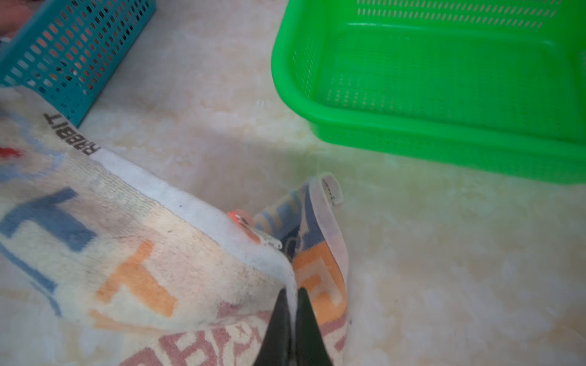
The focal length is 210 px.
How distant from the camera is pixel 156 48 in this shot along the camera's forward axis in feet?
1.131

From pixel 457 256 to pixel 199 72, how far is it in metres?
0.405

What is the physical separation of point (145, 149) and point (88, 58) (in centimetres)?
14.7

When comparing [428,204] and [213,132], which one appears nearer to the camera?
[428,204]

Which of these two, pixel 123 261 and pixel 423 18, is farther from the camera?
pixel 423 18

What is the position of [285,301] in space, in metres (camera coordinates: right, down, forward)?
(-0.002, 0.045, 0.083)

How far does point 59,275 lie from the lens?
0.335ft

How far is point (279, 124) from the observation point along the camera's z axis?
278 mm

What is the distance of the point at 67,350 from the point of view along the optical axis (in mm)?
213

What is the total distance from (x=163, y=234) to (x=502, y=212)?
316 millimetres

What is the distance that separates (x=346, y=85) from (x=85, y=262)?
0.301 metres

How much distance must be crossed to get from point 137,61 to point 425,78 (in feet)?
1.453

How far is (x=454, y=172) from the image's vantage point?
0.238 m

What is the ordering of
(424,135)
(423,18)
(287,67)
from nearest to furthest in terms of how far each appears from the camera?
(424,135) → (287,67) → (423,18)

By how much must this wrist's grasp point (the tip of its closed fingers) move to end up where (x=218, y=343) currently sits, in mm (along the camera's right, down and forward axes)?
(-66, 88, 94)

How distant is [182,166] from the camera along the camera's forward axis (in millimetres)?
270

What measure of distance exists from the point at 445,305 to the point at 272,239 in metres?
0.205

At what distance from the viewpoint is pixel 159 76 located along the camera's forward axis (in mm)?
324

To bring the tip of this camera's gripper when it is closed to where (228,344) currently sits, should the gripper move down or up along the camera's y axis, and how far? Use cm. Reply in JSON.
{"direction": "down", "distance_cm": 8.8}

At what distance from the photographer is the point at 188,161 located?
27.2cm

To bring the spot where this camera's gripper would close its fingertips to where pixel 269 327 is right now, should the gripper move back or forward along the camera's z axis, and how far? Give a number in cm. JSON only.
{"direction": "back", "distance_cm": 2.4}

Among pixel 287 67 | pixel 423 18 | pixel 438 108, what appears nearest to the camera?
pixel 287 67

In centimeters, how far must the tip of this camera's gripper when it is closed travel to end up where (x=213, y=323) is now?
3.9

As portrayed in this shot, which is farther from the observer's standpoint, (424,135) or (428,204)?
(428,204)

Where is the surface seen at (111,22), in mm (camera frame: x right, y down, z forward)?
(-266, -222, 303)

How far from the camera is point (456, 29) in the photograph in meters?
0.289

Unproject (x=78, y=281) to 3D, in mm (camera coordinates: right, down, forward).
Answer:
(-107, 46, 102)
